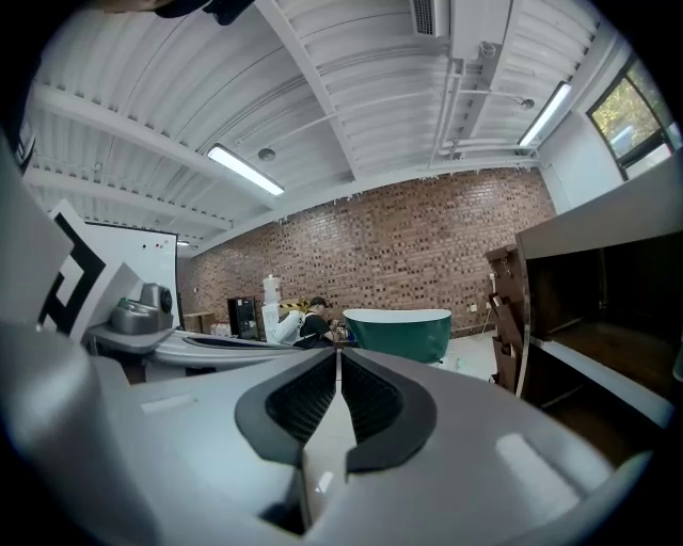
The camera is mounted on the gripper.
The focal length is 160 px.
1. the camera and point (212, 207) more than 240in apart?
no
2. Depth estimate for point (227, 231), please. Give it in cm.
347.8cm
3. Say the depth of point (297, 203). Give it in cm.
285.7cm
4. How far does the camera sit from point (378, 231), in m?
2.381m
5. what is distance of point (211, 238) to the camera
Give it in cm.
369.5cm
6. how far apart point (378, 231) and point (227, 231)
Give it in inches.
138.5in
